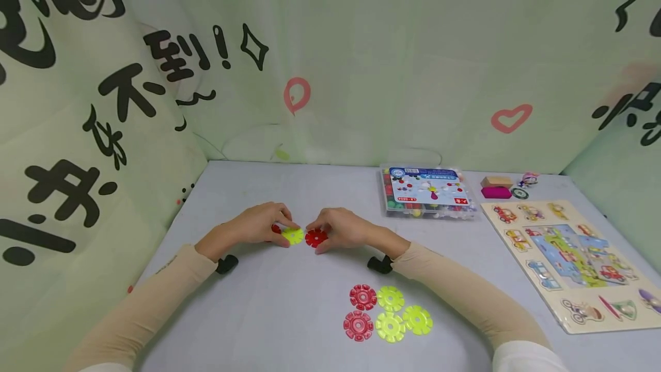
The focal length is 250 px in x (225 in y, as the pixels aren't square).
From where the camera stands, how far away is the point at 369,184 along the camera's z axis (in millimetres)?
643

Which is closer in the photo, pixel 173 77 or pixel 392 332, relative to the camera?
pixel 392 332

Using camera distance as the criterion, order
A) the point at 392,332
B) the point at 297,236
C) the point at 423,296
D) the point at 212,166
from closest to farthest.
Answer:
the point at 392,332 < the point at 423,296 < the point at 297,236 < the point at 212,166

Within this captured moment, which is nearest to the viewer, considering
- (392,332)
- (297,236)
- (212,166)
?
(392,332)

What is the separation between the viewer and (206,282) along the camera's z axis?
1.509ft

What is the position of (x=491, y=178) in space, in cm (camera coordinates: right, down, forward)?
(43.2, -2.0, 64.0)

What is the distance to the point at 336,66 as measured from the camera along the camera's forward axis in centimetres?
50.0

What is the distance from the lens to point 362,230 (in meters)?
0.446

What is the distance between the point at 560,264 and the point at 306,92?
0.656 metres

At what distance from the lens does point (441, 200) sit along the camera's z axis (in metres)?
0.570

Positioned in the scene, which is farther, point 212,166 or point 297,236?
point 212,166

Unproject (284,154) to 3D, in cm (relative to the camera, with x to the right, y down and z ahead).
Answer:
(-10.2, -9.5, 69.2)

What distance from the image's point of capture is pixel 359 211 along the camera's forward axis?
599 millimetres

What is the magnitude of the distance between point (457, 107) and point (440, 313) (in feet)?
1.511

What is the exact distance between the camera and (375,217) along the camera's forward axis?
588mm

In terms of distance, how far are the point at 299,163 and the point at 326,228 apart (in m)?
0.246

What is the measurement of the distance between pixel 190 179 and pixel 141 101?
23.2 cm

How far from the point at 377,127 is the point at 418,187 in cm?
18.4

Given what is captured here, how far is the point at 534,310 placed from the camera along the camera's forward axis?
1.468 ft

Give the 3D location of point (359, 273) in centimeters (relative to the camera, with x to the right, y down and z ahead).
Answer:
(7.0, 18.4, 47.3)

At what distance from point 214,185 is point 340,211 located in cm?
35.7

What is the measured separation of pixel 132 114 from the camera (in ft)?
1.512

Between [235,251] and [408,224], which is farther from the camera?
[408,224]
